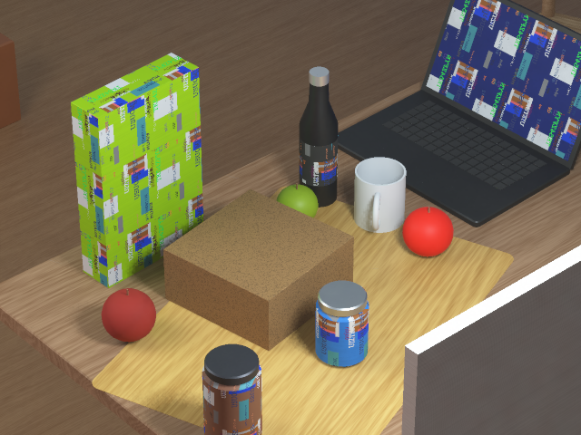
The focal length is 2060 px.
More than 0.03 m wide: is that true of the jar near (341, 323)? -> yes
